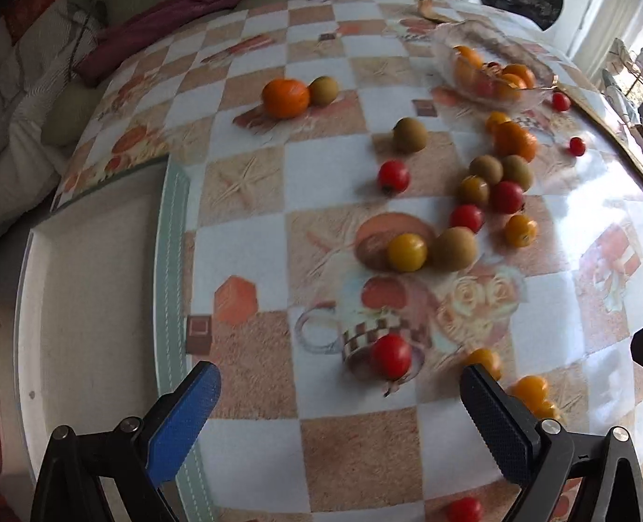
- more remote of the spot at pixel (395, 262) and the spot at pixel (244, 109): spot at pixel (244, 109)
- camera-to-spot at pixel (392, 241) distance (centimeters): 16
- camera depth of the spot at pixel (250, 66) (centimeters): 26
- the spot at pixel (178, 236) distance from viewpoint (centimeters): 18
- the spot at pixel (371, 309) observed depth (centimeters): 16
- depth at the spot at pixel (122, 325) (centimeters): 17
- the spot at pixel (392, 241) distance from the spot at pixel (371, 309) (centimeters): 4
